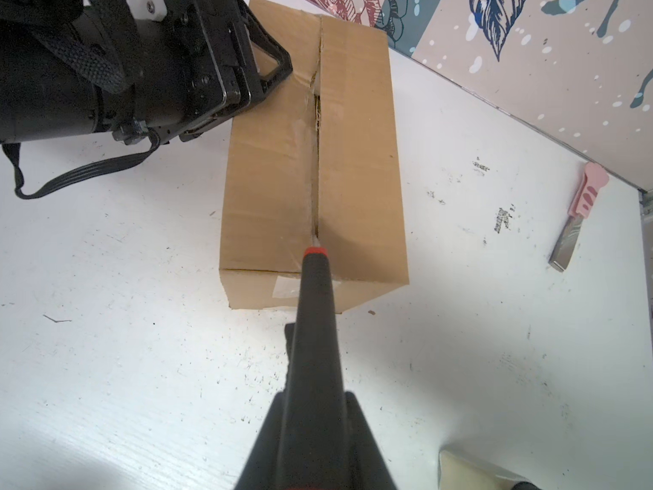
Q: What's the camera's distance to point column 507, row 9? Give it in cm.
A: 46.7 centimeters.
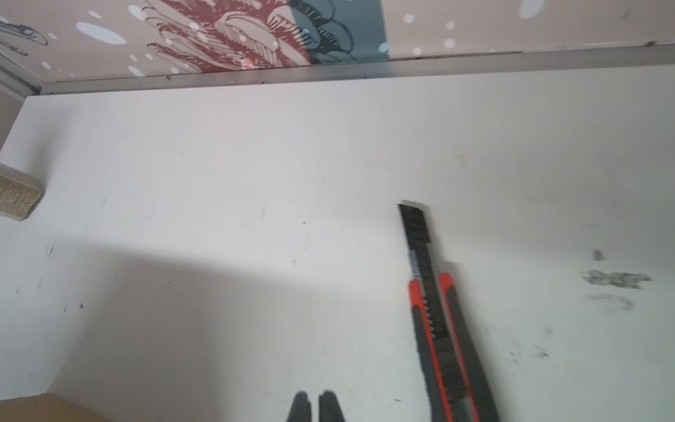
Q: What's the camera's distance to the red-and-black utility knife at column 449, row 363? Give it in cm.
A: 20.3 centimeters.
